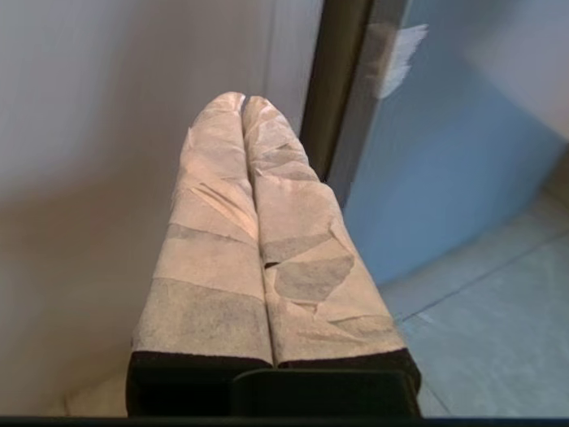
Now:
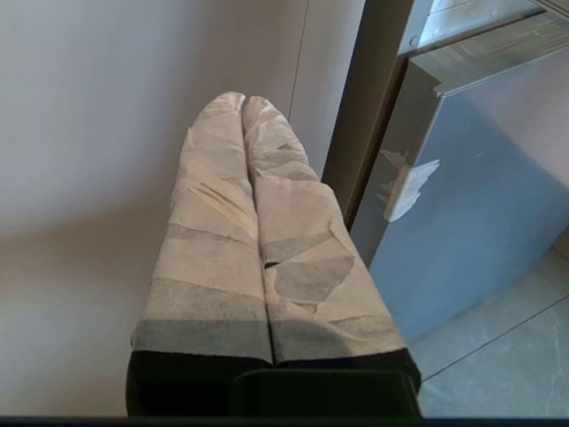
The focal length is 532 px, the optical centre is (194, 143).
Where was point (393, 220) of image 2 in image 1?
[383, 96]
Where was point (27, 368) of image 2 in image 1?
[19, 249]
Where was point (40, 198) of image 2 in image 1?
[29, 31]
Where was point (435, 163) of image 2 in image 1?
[423, 28]
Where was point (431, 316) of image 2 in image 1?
[425, 244]
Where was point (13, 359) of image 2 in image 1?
[5, 233]
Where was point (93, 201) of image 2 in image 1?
[83, 45]
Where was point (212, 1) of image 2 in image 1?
out of view
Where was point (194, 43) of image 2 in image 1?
out of view
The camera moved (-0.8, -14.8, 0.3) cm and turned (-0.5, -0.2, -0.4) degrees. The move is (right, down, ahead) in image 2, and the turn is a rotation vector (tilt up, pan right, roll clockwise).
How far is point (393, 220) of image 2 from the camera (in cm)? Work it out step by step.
Match in image 1: (383, 96)
Lens distortion: small
Without the rotation = (383, 96) rotated by (0.5, 0.2, 0.4) degrees = (386, 93)
Parallax in y = 93 - 220 = -127 px
Pixels from centre = 93 - 143 = -50 px
Depth = (focal length * move down - pixels from centre * move ahead) / parallax = (532 * (-14.8) - (-50) * 0.3) / (-127) = (-7873.6 - (-15)) / (-127) = -7858.6 / (-127) = 61.9 cm
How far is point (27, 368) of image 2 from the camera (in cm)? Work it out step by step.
Match in image 1: (19, 249)
Lens distortion: small
Without the rotation = (19, 249) rotated by (0.5, 0.2, 0.4) degrees = (21, 243)
Parallax in y = 243 - 368 = -125 px
Pixels from centre = 243 - 143 = 100 px
Depth = (focal length * move down - pixels from centre * move ahead) / parallax = (532 * (-14.8) - 100 * 0.3) / (-125) = (-7873.6 - 30) / (-125) = -7903.6 / (-125) = 63.2 cm
